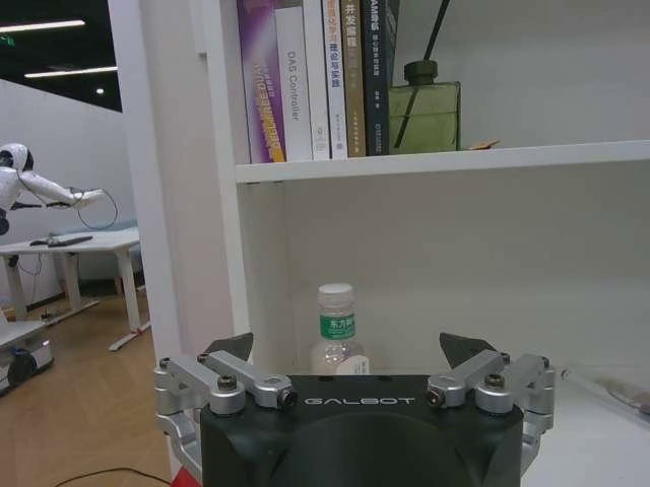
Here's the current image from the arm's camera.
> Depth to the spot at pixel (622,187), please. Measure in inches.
23.6 inches
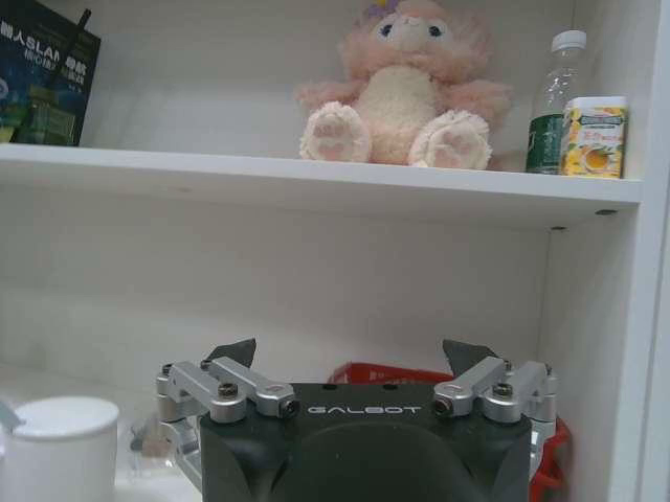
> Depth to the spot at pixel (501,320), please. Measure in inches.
21.9 inches
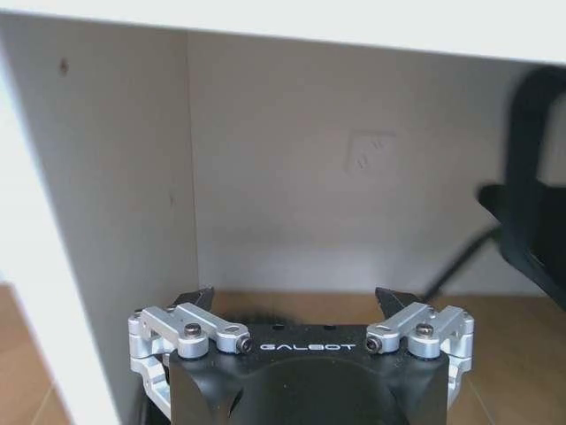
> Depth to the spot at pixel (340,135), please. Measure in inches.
25.3 inches
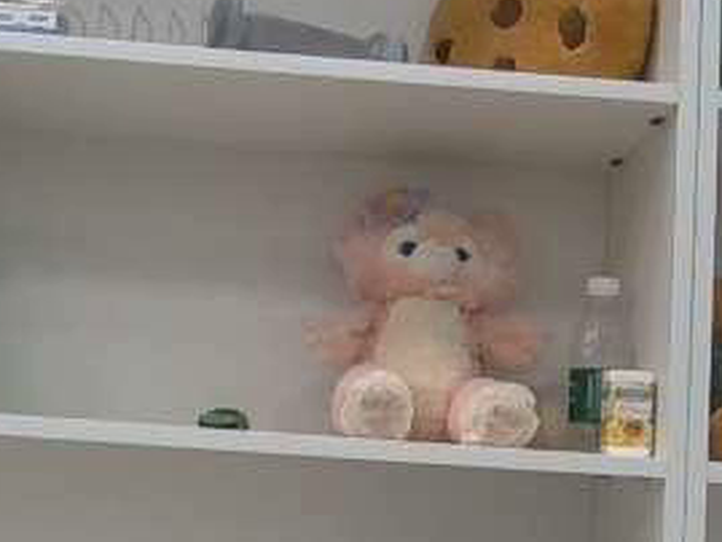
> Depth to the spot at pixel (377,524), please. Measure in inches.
44.5 inches
